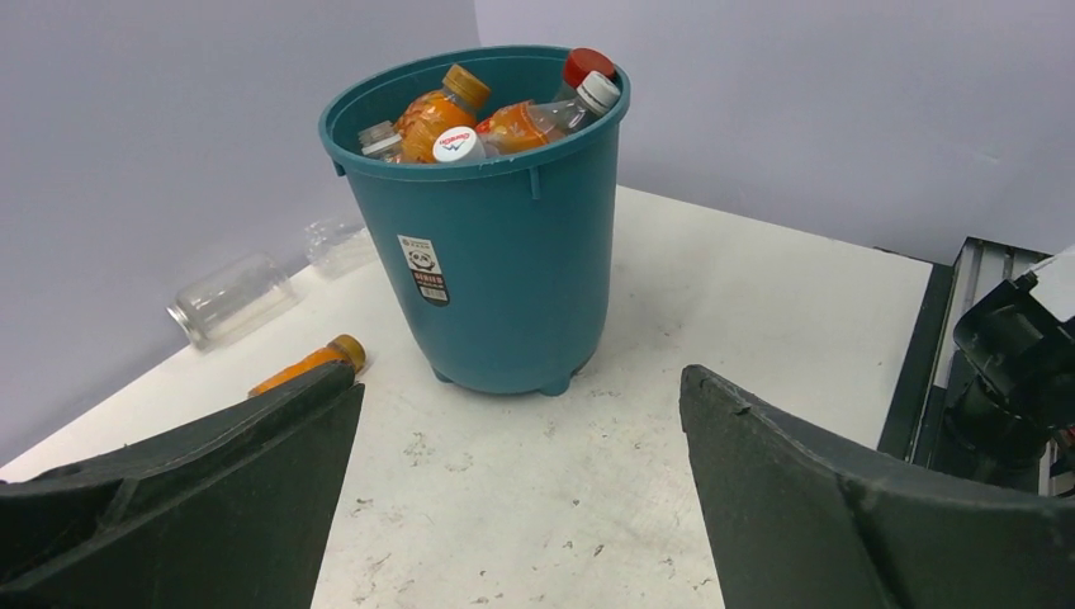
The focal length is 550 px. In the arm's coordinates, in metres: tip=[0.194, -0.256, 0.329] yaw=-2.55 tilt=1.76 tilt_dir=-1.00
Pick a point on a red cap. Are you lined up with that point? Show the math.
Red cap: pixel (587, 62)
Where the gripper would land if lowered straight down: below the picture
Offset right in the picture: about 0.042 m
Offset up in the picture: about 0.356 m
Picture right, in the arm's axes = (cos(yaw), sin(yaw)) = (cos(-2.55), sin(-2.55)) = (-0.830, -0.558)
Picture up, in the arm's axes = (-sin(yaw), cos(yaw)) = (0.558, -0.830)
Move = offset right * picture right + offset up * picture up = 0.042 * (-0.830, -0.558) + 0.356 * (0.558, -0.830) = (0.164, -0.319) m
Goal = tip + move = (0.194, -0.256) + (0.164, -0.319) = (0.358, -0.575) m
Length of the move = sqrt(0.164^2 + (-0.319)^2) = 0.359 m
Lined up (within 0.02 m)? 0.359 >= 0.02, so no
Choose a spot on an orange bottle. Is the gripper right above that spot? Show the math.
Orange bottle: pixel (445, 108)
Where the gripper would land if lowered straight down: below the picture
Offset right in the picture: about -0.079 m
Offset up in the picture: about 0.366 m
Picture right, in the arm's axes = (cos(yaw), sin(yaw)) = (cos(-2.55), sin(-2.55)) = (-0.830, -0.558)
Picture up, in the arm's axes = (-sin(yaw), cos(yaw)) = (0.558, -0.830)
Move = offset right * picture right + offset up * picture up = -0.079 * (-0.830, -0.558) + 0.366 * (0.558, -0.830) = (0.270, -0.260) m
Goal = tip + move = (0.194, -0.256) + (0.270, -0.260) = (0.464, -0.516) m
Length of the move = sqrt(0.270^2 + (-0.260)^2) = 0.375 m
Lined up (within 0.02 m)? 0.375 >= 0.02, so no
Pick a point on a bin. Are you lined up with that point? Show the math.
Bin: pixel (491, 229)
Where the gripper would land if lowered straight down: below the picture
Offset right in the picture: about -0.035 m
Offset up in the picture: about 0.229 m
Picture right, in the arm's axes = (cos(yaw), sin(yaw)) = (cos(-2.55), sin(-2.55)) = (-0.830, -0.558)
Picture up, in the arm's axes = (-sin(yaw), cos(yaw)) = (0.558, -0.830)
Move = offset right * picture right + offset up * picture up = -0.035 * (-0.830, -0.558) + 0.229 * (0.558, -0.830) = (0.157, -0.171) m
Goal = tip + move = (0.194, -0.256) + (0.157, -0.171) = (0.351, -0.427) m
Length of the move = sqrt(0.157^2 + (-0.171)^2) = 0.232 m
Lined up (within 0.02 m)? 0.232 >= 0.02, so no
